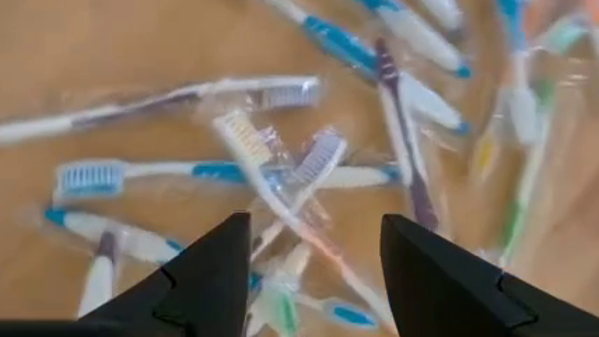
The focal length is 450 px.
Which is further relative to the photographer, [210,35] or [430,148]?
[430,148]

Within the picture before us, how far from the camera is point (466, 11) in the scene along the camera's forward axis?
27.4 cm

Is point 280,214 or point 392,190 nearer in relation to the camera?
point 280,214

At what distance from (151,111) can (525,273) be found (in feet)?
0.833

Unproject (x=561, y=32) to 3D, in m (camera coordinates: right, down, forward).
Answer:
(0.164, -0.085, 0.289)

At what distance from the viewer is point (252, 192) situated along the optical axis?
0.243m

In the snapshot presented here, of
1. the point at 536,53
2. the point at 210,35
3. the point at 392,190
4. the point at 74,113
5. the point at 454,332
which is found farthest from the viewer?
the point at 536,53

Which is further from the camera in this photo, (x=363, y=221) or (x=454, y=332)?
(x=363, y=221)

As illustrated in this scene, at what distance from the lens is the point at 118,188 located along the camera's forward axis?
21.7 centimetres

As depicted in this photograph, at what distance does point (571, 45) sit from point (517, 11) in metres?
0.053

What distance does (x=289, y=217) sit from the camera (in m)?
0.244

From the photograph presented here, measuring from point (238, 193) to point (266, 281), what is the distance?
5.0 cm

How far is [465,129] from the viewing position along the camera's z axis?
27.6 cm

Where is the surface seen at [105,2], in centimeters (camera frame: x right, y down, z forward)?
(-9.6, -8.2, 21.5)

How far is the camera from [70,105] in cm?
21.4

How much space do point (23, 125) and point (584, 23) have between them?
1.084ft

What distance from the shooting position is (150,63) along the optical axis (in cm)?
22.3

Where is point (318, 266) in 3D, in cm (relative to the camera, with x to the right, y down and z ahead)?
(1.0, 5.5, 25.8)

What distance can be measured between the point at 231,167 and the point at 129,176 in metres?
0.051

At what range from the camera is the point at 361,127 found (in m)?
0.258

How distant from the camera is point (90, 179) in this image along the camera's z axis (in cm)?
21.1

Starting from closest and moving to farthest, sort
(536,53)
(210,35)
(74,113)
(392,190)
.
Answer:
(74,113), (210,35), (392,190), (536,53)

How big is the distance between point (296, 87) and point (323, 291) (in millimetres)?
116
